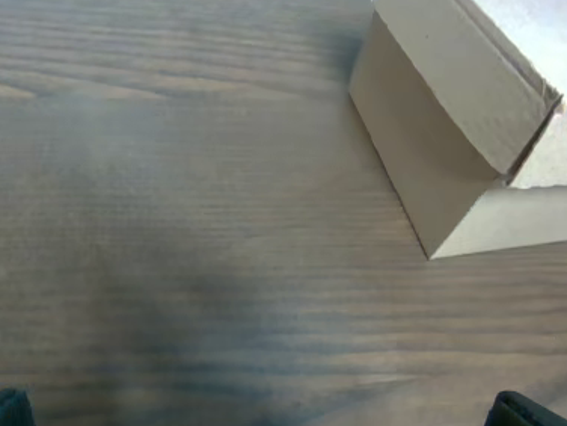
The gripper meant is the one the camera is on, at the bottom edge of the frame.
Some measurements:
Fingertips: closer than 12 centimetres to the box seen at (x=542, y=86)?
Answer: no
